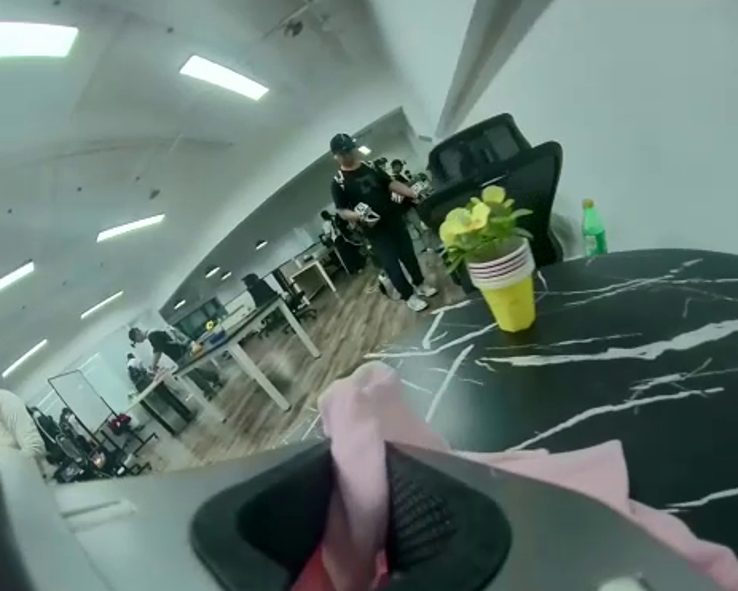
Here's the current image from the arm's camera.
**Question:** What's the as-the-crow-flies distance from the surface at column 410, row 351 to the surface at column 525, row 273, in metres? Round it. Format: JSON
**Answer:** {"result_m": 0.20}

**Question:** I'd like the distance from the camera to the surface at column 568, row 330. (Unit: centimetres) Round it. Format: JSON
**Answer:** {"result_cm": 23}

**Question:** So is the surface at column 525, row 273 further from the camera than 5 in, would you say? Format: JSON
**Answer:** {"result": true}

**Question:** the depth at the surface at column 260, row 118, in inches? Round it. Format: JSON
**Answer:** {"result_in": 126}

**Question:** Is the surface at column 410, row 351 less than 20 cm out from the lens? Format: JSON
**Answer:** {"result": false}

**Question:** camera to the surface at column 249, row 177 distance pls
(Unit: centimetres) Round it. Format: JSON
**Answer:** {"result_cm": 371}

